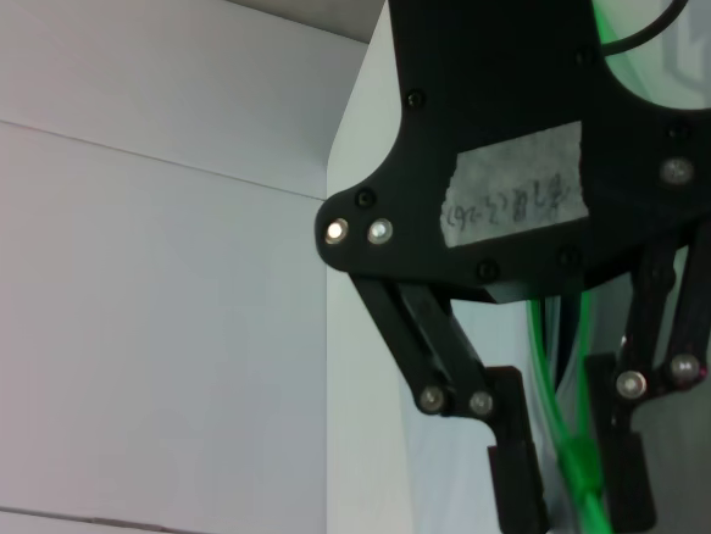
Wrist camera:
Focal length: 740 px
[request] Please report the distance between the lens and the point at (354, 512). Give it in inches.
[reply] About 20.4in
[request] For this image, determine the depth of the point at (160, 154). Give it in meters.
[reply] About 0.765m
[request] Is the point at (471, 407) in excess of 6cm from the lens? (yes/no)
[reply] Yes
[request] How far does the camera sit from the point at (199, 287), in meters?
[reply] About 0.684m
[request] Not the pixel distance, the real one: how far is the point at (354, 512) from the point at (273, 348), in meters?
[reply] About 0.191m
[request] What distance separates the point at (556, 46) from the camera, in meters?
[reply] About 0.145m
